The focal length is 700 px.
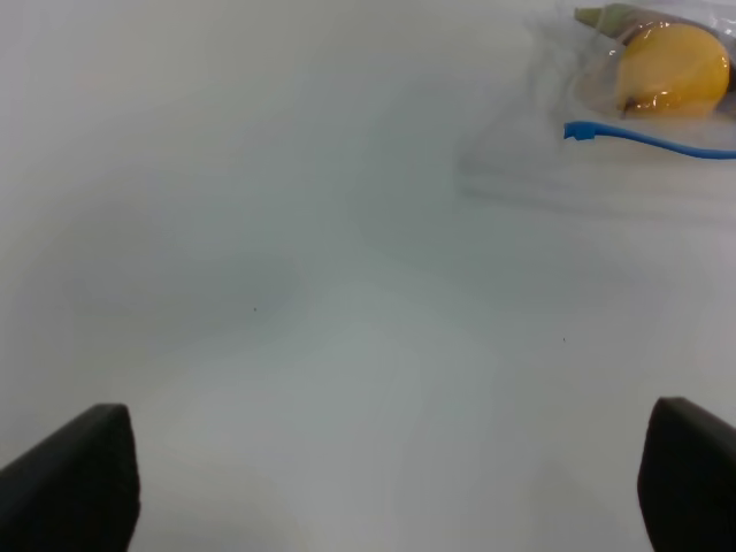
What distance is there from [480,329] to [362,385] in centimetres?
8.2

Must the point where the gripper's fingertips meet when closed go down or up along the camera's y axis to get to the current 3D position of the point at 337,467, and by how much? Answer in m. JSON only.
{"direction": "down", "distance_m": 0.068}

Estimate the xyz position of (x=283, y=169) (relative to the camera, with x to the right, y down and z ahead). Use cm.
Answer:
(-6.5, -7.9, 49.7)

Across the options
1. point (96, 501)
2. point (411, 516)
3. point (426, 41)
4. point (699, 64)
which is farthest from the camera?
point (426, 41)

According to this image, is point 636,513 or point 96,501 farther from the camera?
point 636,513

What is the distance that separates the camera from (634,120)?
503 mm

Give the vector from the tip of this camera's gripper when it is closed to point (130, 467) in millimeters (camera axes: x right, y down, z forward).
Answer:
(-45, 2, -4)

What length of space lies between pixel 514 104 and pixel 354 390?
27.6 cm

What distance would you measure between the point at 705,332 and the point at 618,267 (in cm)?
6.5

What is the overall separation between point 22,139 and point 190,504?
306 millimetres

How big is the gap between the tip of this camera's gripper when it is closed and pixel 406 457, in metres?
0.26

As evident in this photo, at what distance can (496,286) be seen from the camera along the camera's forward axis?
1.457 ft

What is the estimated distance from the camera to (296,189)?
1.597 ft

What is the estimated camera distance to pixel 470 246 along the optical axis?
1.519 ft

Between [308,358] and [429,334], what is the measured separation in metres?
0.07

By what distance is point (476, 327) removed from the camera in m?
0.42

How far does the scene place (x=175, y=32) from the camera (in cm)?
58.2

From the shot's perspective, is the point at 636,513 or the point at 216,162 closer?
the point at 636,513

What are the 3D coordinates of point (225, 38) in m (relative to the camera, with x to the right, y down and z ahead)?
(-0.122, -0.200, 0.580)

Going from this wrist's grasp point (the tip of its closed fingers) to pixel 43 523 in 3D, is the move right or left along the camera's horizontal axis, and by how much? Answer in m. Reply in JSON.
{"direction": "left", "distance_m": 0.047}

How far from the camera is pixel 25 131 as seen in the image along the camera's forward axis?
0.51 meters

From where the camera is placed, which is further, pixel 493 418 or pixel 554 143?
pixel 554 143

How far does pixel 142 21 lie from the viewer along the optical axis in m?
0.59

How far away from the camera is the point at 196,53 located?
568 millimetres

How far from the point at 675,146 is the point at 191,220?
1.108ft

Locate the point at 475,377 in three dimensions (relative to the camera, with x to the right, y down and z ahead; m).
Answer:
(0.058, 0.056, 0.403)

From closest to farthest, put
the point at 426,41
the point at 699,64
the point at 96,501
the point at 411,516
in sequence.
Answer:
1. the point at 96,501
2. the point at 411,516
3. the point at 699,64
4. the point at 426,41
